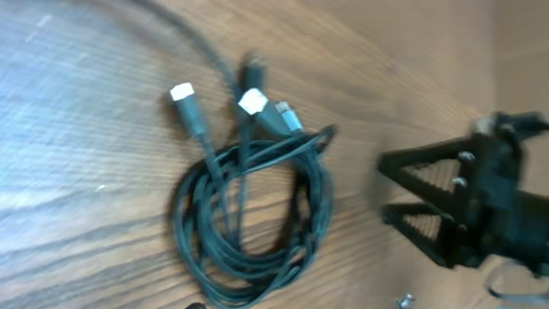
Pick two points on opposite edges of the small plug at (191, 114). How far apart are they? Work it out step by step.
Physical span ~ 3.2 cm
Edges: (178, 84), (201, 135)
Span in the image = sqrt((201 - 178)**2 + (135 - 84)**2) = 56 px
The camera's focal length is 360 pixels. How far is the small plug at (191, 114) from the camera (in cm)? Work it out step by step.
Depth = focal length * physical span / span in the image = 360 * 3.2 / 56 = 20.6 cm
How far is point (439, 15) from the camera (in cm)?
56.6
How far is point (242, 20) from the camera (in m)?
0.253
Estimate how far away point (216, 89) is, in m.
0.235
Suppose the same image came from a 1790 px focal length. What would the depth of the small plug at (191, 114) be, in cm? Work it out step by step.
Depth = focal length * physical span / span in the image = 1790 * 3.2 / 56 = 102.3 cm
